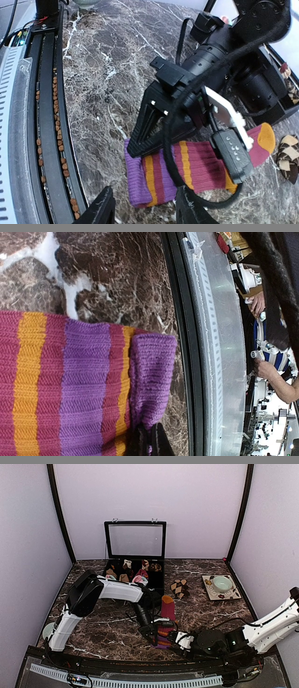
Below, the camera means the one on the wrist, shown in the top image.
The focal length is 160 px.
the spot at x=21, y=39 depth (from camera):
26 centimetres
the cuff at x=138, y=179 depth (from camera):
16 centimetres
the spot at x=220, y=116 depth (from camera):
16 centimetres
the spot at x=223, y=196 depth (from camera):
19 centimetres
